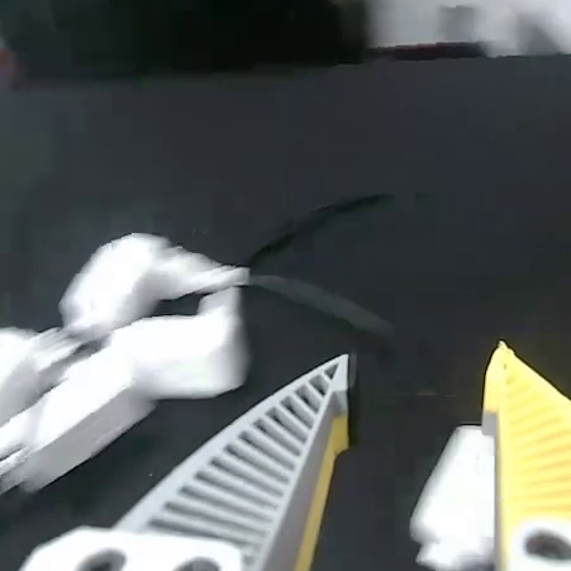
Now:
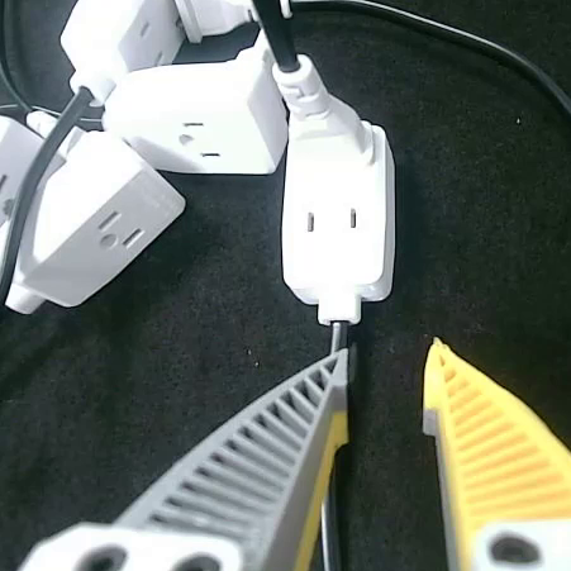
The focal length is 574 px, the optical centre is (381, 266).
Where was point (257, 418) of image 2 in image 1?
on the gripper
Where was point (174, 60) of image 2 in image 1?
[152, 314]
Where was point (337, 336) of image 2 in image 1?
hidden
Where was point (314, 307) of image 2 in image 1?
hidden
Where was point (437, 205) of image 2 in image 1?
hidden
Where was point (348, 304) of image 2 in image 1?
hidden
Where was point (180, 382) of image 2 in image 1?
hidden
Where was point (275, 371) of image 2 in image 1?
hidden
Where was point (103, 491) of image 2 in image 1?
out of view
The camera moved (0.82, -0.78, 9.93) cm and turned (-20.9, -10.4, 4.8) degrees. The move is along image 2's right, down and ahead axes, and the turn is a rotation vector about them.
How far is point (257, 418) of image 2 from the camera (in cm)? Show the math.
Same point in image 1: it moves with the camera, so can't triangulate
Estimated depth: about 10.5 cm
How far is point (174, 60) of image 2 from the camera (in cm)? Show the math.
Same point in image 1: (152, 314)
Lens distortion: small
With the camera's turn undone = (152, 314) rotated by (20.9, 10.4, -4.8) degrees = (257, 118)
Parallax in x = 257 - 174 = 83 px
Pixels from centre = 257 - 381 = -124 px
Depth = (focal length * move right - pixels from centre * move ahead) / parallax = (574 * 0.82 - (-124) * 9.93) / 83 = (470.68 - (-1231.32)) / 83 = 1702 / 83 = 20.5 cm
